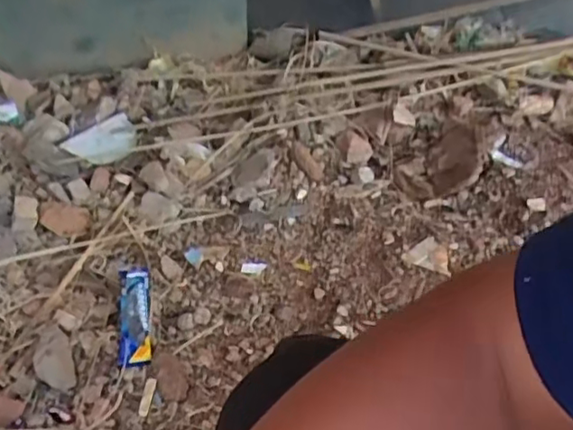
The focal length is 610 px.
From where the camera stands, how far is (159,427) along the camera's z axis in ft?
2.780

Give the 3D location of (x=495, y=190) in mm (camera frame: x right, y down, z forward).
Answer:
(384, -46, 1116)

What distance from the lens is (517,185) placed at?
1.112 meters

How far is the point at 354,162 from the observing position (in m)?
1.237

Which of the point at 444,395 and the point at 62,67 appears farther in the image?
the point at 62,67

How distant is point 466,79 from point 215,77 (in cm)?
61.0

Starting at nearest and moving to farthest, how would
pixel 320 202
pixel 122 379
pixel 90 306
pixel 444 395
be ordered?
pixel 444 395 → pixel 122 379 → pixel 90 306 → pixel 320 202

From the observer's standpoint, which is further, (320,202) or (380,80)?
(380,80)

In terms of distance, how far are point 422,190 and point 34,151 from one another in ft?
2.677

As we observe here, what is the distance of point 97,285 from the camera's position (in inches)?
40.44

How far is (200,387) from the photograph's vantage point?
2.915ft

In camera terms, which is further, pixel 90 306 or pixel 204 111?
pixel 204 111

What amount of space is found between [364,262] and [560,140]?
47.7cm

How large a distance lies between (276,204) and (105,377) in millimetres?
438

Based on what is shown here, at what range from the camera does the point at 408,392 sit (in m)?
0.298

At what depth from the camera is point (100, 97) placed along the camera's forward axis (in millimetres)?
1454

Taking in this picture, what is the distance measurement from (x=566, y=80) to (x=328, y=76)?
0.531m

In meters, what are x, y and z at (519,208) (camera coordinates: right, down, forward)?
(0.407, -0.012, 1.062)

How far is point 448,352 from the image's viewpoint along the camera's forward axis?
0.295 metres

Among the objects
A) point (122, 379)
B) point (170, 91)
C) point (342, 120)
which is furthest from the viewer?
point (170, 91)

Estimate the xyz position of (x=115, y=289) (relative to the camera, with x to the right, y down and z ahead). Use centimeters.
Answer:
(-28.3, 12.4, 100.8)

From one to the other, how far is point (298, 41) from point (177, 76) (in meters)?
0.326

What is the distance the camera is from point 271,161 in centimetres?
124.2
